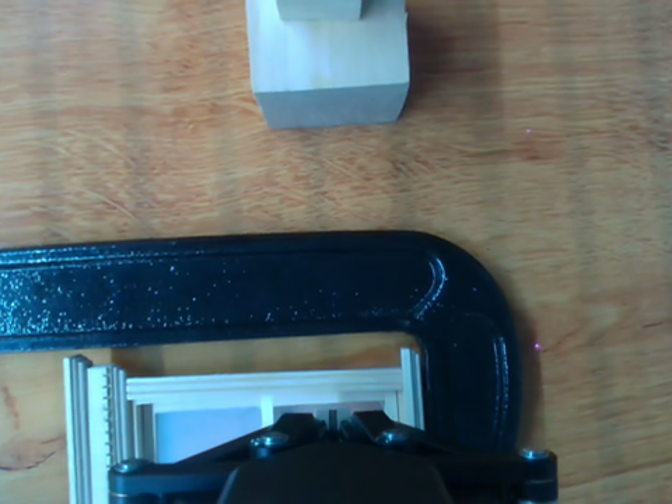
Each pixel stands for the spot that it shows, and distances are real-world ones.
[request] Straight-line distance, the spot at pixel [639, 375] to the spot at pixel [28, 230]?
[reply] Roughly 284 mm in a straight line.
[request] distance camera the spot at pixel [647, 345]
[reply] It's 287 mm away.
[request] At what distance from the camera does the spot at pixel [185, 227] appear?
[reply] 290 mm or so.
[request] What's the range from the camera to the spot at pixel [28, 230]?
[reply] It's about 289 mm away.
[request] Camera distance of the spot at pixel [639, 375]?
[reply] Roughly 287 mm from the viewpoint.
